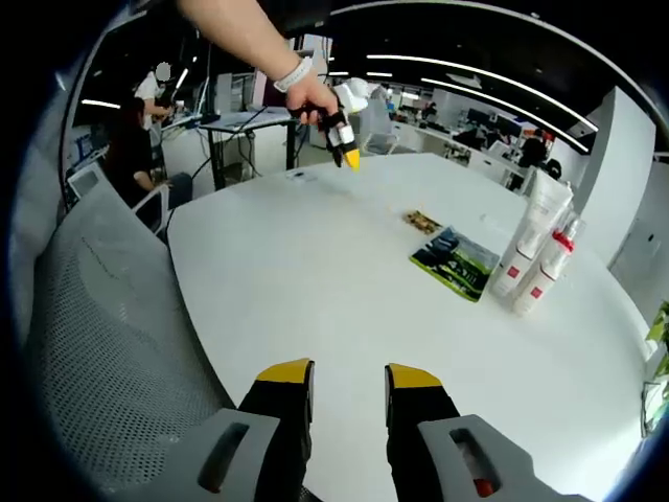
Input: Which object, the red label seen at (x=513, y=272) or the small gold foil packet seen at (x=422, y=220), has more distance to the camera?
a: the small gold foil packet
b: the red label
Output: a: the small gold foil packet
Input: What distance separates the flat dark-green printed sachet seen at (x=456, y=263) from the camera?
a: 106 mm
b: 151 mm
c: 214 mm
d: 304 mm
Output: d: 304 mm
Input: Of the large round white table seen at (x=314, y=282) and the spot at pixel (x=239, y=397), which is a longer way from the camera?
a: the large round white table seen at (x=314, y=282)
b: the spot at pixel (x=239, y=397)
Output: a: the large round white table seen at (x=314, y=282)
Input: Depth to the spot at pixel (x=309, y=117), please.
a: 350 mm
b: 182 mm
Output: a: 350 mm
